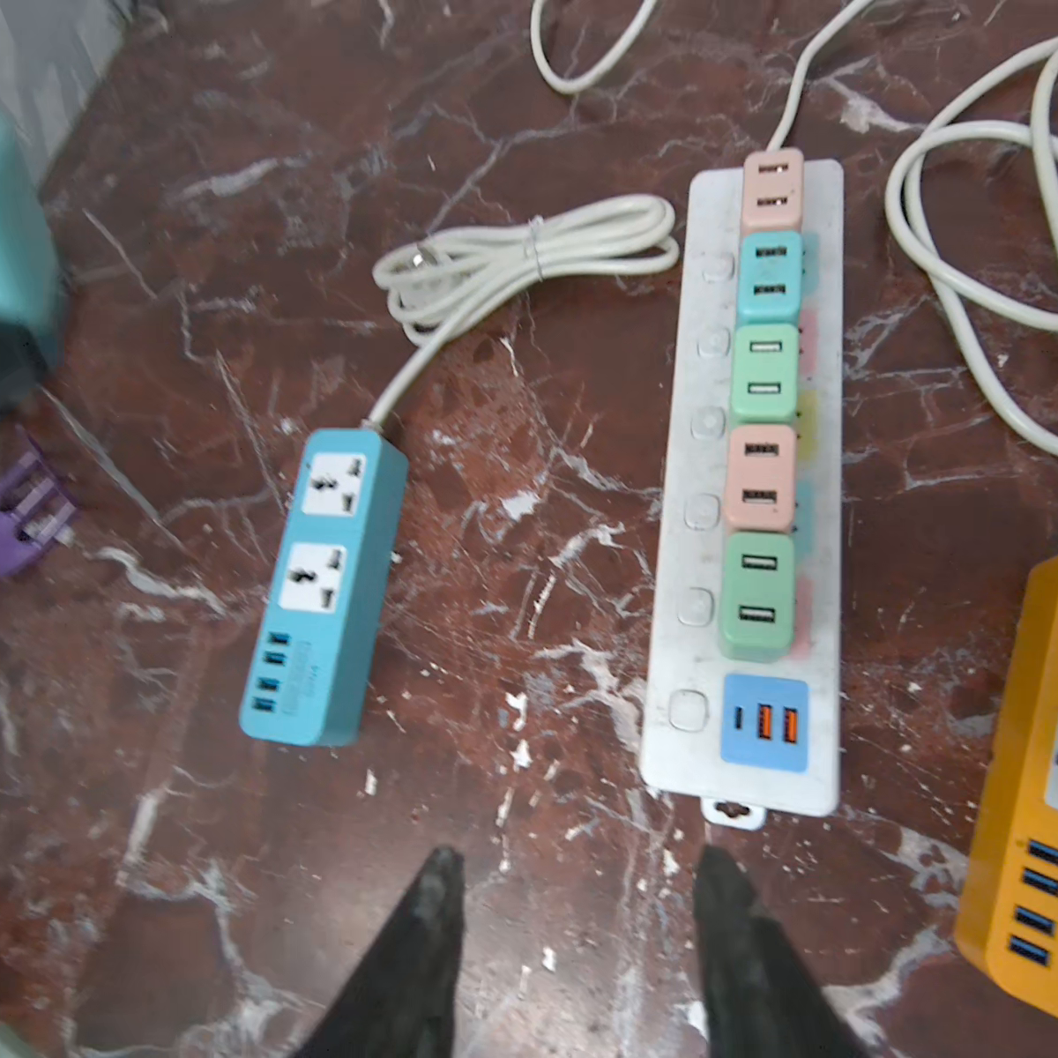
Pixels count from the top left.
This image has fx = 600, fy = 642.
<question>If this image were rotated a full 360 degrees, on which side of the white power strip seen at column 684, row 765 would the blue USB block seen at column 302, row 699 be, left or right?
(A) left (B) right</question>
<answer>A</answer>
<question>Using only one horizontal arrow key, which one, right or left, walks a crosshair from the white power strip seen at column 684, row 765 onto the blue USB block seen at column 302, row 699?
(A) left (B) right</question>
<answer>A</answer>
